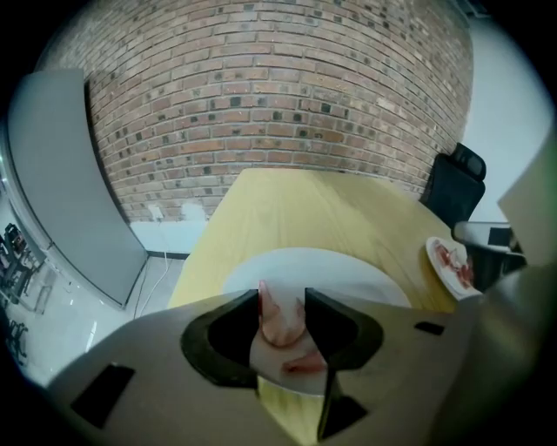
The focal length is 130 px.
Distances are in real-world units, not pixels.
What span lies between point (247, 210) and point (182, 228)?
82.0 cm

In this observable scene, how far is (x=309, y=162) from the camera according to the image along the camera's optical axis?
0.599 meters

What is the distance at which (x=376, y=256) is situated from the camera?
15.3 cm

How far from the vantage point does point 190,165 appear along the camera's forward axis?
1.785 ft

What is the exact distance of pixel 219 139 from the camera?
0.496 meters

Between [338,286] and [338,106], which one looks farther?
[338,106]

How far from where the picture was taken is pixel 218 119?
17.31 inches

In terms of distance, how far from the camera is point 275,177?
1.193ft

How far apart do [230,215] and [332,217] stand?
0.575 feet

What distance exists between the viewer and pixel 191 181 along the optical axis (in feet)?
1.963

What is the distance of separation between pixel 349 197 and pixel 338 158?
1.382ft

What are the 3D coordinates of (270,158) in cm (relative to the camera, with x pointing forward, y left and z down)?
(57.7, 4.7, -30.5)

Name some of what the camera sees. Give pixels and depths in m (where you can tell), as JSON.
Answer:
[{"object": "black office chair", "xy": [457, 187]}, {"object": "brick wall", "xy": [278, 104], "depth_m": 0.430}, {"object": "grey panel", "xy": [60, 174]}, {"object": "pale pink shrimp", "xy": [280, 321]}]

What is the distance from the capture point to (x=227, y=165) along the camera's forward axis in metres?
0.574

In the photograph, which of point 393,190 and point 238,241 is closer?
point 238,241

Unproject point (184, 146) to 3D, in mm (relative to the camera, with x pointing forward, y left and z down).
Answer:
(484, 455, -365)

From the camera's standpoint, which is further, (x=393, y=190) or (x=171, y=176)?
(x=171, y=176)

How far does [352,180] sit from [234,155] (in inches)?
20.14
